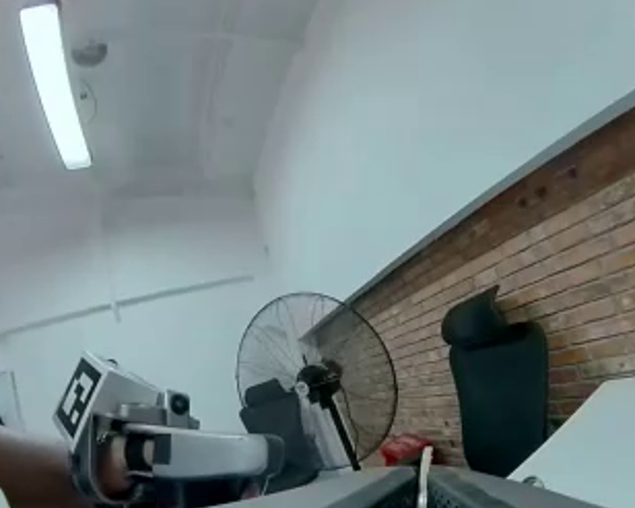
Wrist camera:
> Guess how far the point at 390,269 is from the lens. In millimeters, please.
1473
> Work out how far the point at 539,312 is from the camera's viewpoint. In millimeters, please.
829
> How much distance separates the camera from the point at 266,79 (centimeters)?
235.4
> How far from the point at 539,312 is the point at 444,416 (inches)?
32.3
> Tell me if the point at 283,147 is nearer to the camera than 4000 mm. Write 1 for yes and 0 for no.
1
